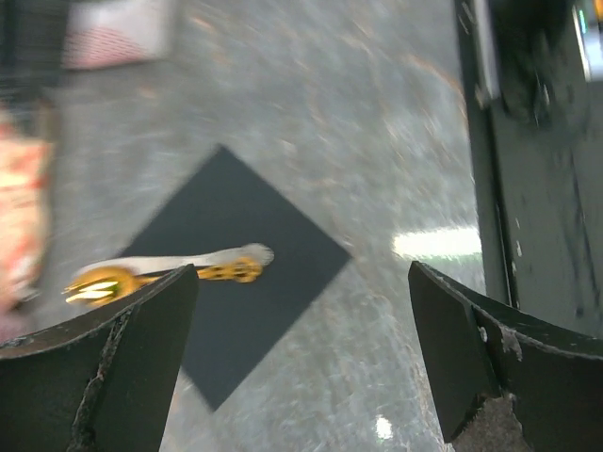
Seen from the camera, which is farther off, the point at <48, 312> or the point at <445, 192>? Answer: point at <48, 312>
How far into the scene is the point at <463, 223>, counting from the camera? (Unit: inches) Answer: 13.3
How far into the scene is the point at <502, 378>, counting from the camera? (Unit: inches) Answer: 3.1
